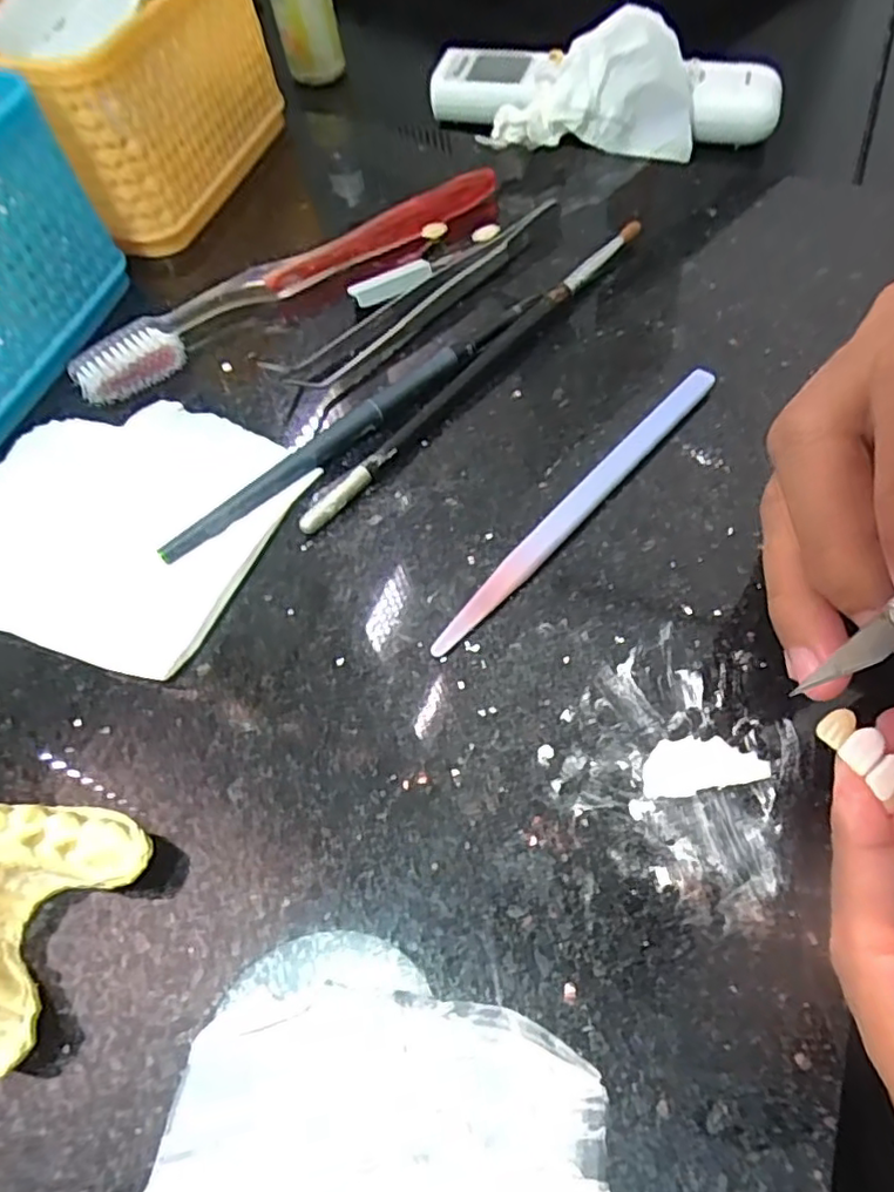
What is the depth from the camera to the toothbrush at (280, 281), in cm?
26.7
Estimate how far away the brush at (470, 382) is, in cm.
24.5
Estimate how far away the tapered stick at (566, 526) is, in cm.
21.7
